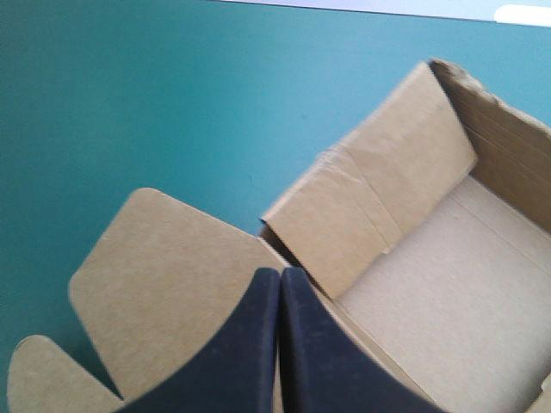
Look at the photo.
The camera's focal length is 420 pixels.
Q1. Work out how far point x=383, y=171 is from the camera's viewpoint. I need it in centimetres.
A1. In camera coordinates, point x=383, y=171 has a depth of 34.7 centimetres.

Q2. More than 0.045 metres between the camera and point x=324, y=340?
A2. yes

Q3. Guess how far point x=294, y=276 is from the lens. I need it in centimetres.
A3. In camera coordinates, point x=294, y=276 has a depth of 11.1 centimetres.

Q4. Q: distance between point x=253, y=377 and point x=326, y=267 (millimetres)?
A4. The segment joining point x=253, y=377 and point x=326, y=267 has a length of 285 millimetres.

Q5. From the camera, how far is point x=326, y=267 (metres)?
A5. The camera is separated from point x=326, y=267 by 0.347 metres.

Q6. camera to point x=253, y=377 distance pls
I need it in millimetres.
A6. From the viewpoint of this photo, point x=253, y=377 is 68 millimetres away.

